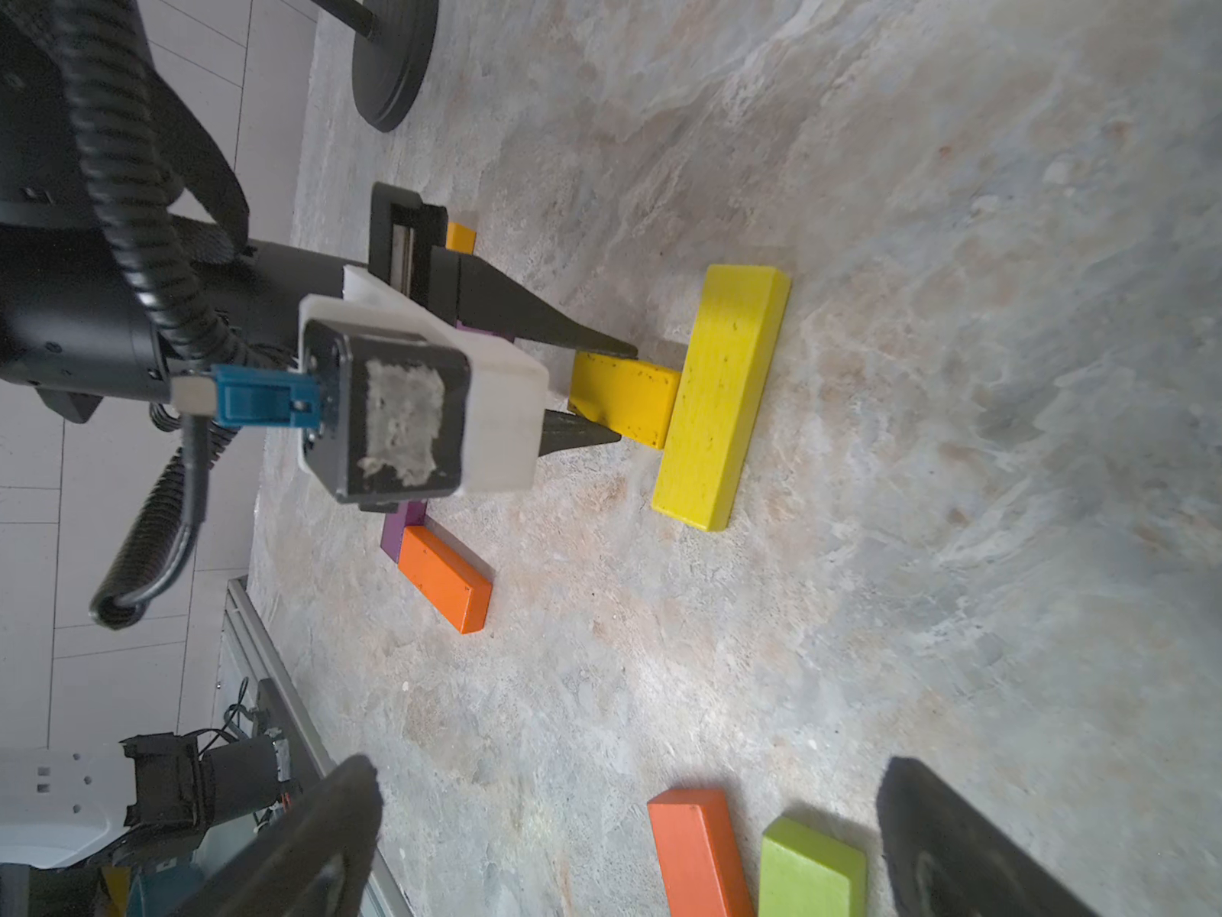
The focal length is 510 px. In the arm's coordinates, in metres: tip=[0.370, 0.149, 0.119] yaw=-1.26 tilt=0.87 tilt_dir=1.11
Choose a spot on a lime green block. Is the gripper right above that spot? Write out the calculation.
Lime green block: at (815, 870)
Spot straight below the gripper: (835, 671)
Offset right in the picture ≈ -0.003 m
Offset up in the picture ≈ -0.056 m
Picture right, in the arm's axes = (cos(yaw), sin(yaw)) = (cos(-1.26), sin(-1.26)) = (0.306, -0.952)
Picture up, in the arm's axes = (-sin(yaw), cos(yaw)) = (0.952, 0.306)
Move = offset right · picture right + offset up · picture up = -0.003 · (0.306, -0.952) + (-0.056) · (0.952, 0.306) = (-0.054, -0.014) m
Goal = tip + move = (0.370, 0.149) + (-0.054, -0.014) = (0.316, 0.135) m
Length of the move = √((-0.054)² + (-0.014)²) = 0.056 m
Lined up (within 0.02 m)? 0.056 ≥ 0.02, so no
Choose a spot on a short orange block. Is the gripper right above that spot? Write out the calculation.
Short orange block: at (698, 854)
Spot straight below the gripper: (835, 671)
Offset right in the picture ≈ -0.048 m
Offset up in the picture ≈ -0.068 m
Picture right, in the arm's axes = (cos(yaw), sin(yaw)) = (cos(-1.26), sin(-1.26)) = (0.306, -0.952)
Picture up, in the arm's axes = (-sin(yaw), cos(yaw)) = (0.952, 0.306)
Move = offset right · picture right + offset up · picture up = -0.048 · (0.306, -0.952) + (-0.068) · (0.952, 0.306) = (-0.079, 0.025) m
Goal = tip + move = (0.370, 0.149) + (-0.079, 0.025) = (0.291, 0.174) m
Length of the move = √((-0.079)² + 0.025²) = 0.083 m
Lined up (within 0.02 m)? 0.083 ≥ 0.02, so no
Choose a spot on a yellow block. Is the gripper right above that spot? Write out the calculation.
Yellow block: at (744, 297)
Spot straight below the gripper: (835, 671)
Offset right in the picture ≈ -0.023 m
Offset up in the picture ≈ 0.125 m
Picture right, in the arm's axes = (cos(yaw), sin(yaw)) = (cos(-1.26), sin(-1.26)) = (0.306, -0.952)
Picture up, in the arm's axes = (-sin(yaw), cos(yaw)) = (0.952, 0.306)
Move = offset right · picture right + offset up · picture up = -0.023 · (0.306, -0.952) + 0.125 · (0.952, 0.306) = (0.112, 0.060) m
Goal = tip + move = (0.370, 0.149) + (0.112, 0.060) = (0.482, 0.209) m
Length of the move = √(0.112² + 0.060²) = 0.127 m
Lined up (within 0.02 m)? 0.127 ≥ 0.02, so no
